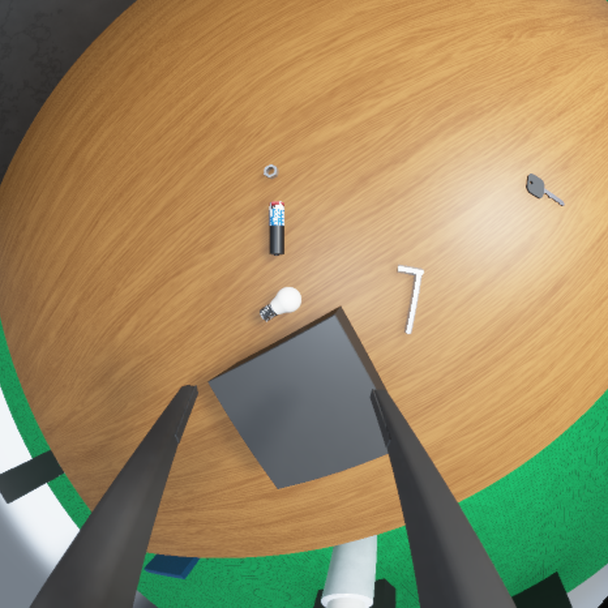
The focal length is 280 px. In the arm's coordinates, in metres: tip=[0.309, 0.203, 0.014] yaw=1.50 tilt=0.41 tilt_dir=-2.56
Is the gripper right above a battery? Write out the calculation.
Battery: at (277, 227)
Going straight down, the gripper lands at: (314, 349)
Offset right in the picture ~ -0.044 m
Offset up in the picture ~ 0.098 m
Picture right, in the arm's axes = (cos(yaw), sin(yaw)) = (cos(1.50), sin(1.50)) = (0.071, 0.997)
Picture up, in the arm's axes = (-sin(yaw), cos(yaw)) = (-0.997, 0.071)
Move = offset right * picture right + offset up * picture up = -0.044 * (0.071, 0.997) + 0.098 * (-0.997, 0.071) = (-0.101, -0.037) m
New position = tip + move = (0.309, 0.203) + (-0.101, -0.037) = (0.208, 0.166) m
Length of the move = sqrt((-0.101)**2 + (-0.037)**2) = 0.108 m
Lined up (within 0.02 m)? 0.108 >= 0.02, so no
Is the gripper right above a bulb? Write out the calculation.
Bulb: at (282, 303)
Going straight down, the gripper lands at: (314, 349)
Offset right in the picture ~ -0.035 m
Offset up in the picture ~ 0.029 m
Picture right, in the arm's axes = (cos(yaw), sin(yaw)) = (cos(1.50), sin(1.50)) = (0.071, 0.997)
Picture up, in the arm's axes = (-sin(yaw), cos(yaw)) = (-0.997, 0.071)
Move = offset right * picture right + offset up * picture up = -0.035 * (0.071, 0.997) + 0.029 * (-0.997, 0.071) = (-0.031, -0.033) m
New position = tip + move = (0.309, 0.203) + (-0.031, -0.033) = (0.278, 0.170) m
Length of the move = sqrt((-0.031)**2 + (-0.033)**2) = 0.045 m
Lined up (within 0.02 m)? 0.045 >= 0.02, so no
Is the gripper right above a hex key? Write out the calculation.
Hex key: at (414, 294)
Going straight down, the gripper lands at: (314, 349)
Offset right in the picture ~ 0.081 m
Offset up in the picture ~ 0.040 m
Picture right, in the arm's axes = (cos(yaw), sin(yaw)) = (cos(1.50), sin(1.50)) = (0.071, 0.997)
Picture up, in the arm's axes = (-sin(yaw), cos(yaw)) = (-0.997, 0.071)
Move = offset right * picture right + offset up * picture up = 0.081 * (0.071, 0.997) + 0.040 * (-0.997, 0.071) = (-0.034, 0.084) m
New position = tip + move = (0.309, 0.203) + (-0.034, 0.084) = (0.275, 0.287) m
Length of the move = sqrt((-0.034)**2 + 0.084**2) = 0.091 m
Lined up (within 0.02 m)? 0.091 >= 0.02, so no
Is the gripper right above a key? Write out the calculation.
Key: at (539, 188)
Going straight down, the gripper lands at: (314, 349)
Offset right in the picture ~ 0.232 m
Offset up in the picture ~ 0.153 m
Picture right, in the arm's axes = (cos(yaw), sin(yaw)) = (cos(1.50), sin(1.50)) = (0.071, 0.997)
Picture up, in the arm's axes = (-sin(yaw), cos(yaw)) = (-0.997, 0.071)
Move = offset right * picture right + offset up * picture up = 0.232 * (0.071, 0.997) + 0.153 * (-0.997, 0.071) = (-0.136, 0.242) m
New position = tip + move = (0.309, 0.203) + (-0.136, 0.242) = (0.173, 0.445) m
Length of the move = sqrt((-0.136)**2 + 0.242**2) = 0.278 m
Lined up (within 0.02 m)? 0.278 >= 0.02, so no
